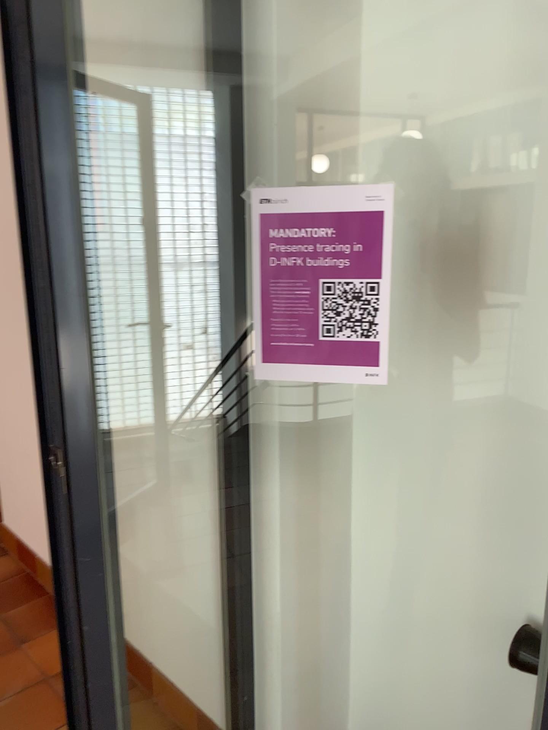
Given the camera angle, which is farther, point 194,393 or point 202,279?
point 194,393

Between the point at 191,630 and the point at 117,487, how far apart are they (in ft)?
1.68

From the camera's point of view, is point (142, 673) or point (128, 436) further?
point (142, 673)

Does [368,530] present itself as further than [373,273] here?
Yes

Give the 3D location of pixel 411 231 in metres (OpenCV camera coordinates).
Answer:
(0.32, -0.29, 1.40)

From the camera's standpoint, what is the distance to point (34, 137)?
980mm

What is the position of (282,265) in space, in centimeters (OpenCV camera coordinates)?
(1, -14, 92)

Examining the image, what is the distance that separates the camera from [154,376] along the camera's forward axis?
1794mm

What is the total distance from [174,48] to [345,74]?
17.4 inches

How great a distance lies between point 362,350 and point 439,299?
0.51m

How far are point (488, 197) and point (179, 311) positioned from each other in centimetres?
83

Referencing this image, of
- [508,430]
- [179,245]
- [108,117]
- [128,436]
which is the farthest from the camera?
[128,436]

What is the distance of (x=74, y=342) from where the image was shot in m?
1.04

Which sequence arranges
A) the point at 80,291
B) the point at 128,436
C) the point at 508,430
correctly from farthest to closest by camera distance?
the point at 128,436 > the point at 508,430 > the point at 80,291

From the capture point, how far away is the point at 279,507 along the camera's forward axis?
1484 mm

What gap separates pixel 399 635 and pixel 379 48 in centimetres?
146

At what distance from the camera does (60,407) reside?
41.9 inches

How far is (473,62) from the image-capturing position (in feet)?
4.03

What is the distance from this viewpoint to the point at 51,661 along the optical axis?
7.44ft

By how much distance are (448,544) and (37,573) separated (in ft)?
6.78

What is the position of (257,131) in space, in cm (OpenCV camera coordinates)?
(-3, -48, 129)

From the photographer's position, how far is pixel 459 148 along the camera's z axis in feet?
4.20

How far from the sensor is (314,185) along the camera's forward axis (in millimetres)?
1364
